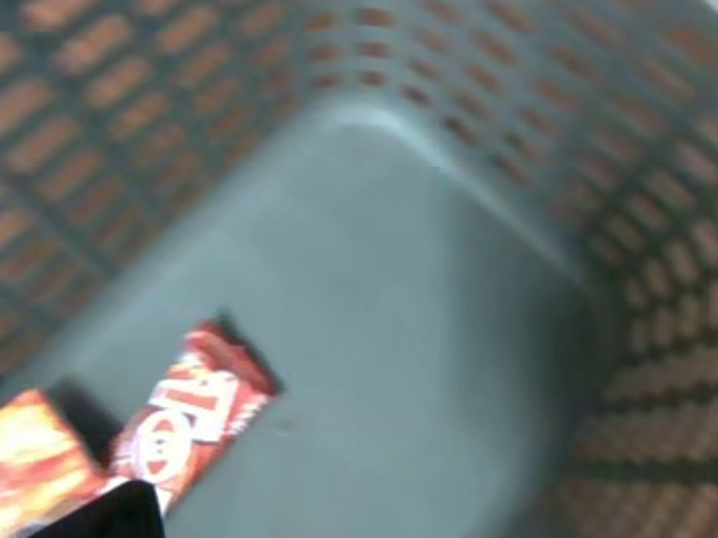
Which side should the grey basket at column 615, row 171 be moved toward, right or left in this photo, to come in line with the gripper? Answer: left
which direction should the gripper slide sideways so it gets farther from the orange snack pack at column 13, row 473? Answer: right
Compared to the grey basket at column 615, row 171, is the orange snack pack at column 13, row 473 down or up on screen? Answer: down
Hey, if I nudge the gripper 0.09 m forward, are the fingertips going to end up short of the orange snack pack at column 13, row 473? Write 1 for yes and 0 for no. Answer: 1
